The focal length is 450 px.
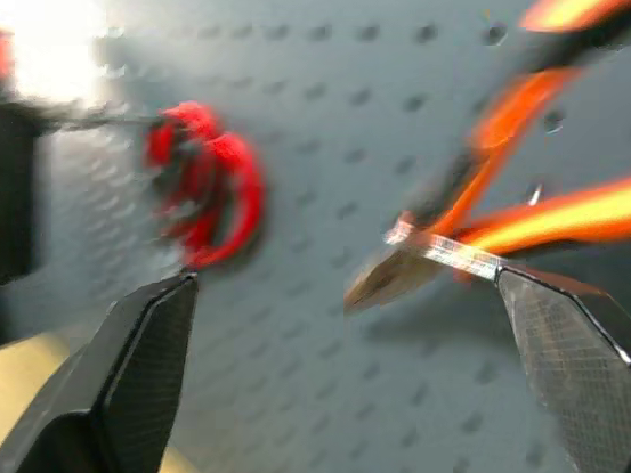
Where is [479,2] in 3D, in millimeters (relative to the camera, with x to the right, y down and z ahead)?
(51, -72, 141)

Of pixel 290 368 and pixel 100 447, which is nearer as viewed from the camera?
pixel 100 447

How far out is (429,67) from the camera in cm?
15.5

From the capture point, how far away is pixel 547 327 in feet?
0.28

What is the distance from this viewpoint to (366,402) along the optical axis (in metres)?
0.21

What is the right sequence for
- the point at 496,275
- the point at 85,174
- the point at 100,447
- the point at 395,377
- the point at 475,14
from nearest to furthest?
the point at 100,447 < the point at 496,275 < the point at 475,14 < the point at 395,377 < the point at 85,174

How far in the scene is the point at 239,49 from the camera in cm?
20.8

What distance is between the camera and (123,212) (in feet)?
1.00

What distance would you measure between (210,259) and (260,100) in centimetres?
8.7

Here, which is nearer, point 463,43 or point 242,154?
point 463,43

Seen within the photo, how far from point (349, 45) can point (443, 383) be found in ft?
0.45

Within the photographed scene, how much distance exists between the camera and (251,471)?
0.28m

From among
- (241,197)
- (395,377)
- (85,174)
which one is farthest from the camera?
(85,174)

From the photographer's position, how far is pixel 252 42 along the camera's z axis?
0.20 m

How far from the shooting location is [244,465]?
0.29 m

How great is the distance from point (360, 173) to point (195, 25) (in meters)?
0.12

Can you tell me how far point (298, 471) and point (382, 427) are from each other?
0.257 feet

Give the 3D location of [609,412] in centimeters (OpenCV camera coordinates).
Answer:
(4.4, 2.6, 6.7)

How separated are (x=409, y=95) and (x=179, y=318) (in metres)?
0.12

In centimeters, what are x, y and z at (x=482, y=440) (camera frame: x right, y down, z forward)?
(6.5, 8.0, 17.4)

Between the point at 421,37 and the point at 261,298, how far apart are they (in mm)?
144

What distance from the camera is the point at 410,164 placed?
16.8 centimetres

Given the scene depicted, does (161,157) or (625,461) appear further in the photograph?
(161,157)
